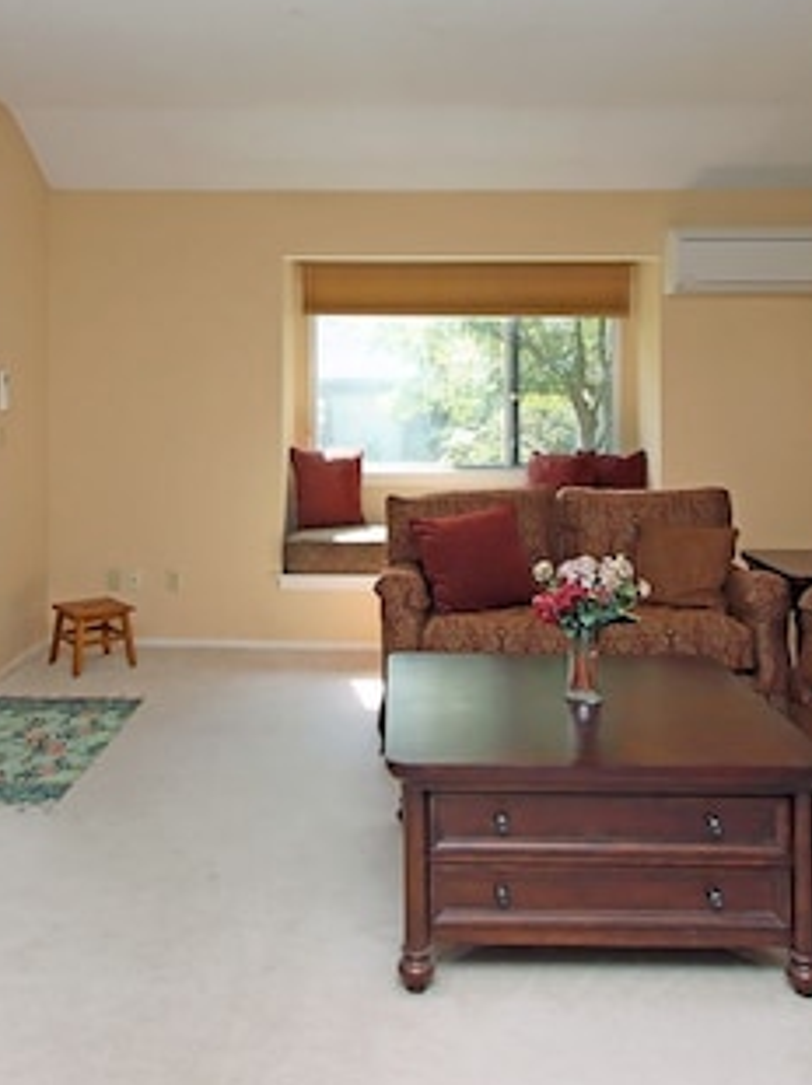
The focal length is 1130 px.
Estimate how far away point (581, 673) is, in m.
3.029
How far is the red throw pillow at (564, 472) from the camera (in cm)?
611.7
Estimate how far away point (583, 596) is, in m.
2.982
